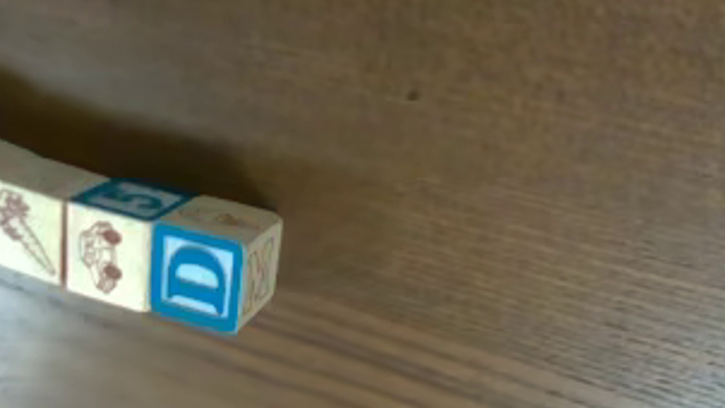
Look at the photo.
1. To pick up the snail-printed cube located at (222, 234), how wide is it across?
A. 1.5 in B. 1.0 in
A
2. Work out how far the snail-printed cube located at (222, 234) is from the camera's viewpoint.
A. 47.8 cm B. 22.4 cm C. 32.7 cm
B
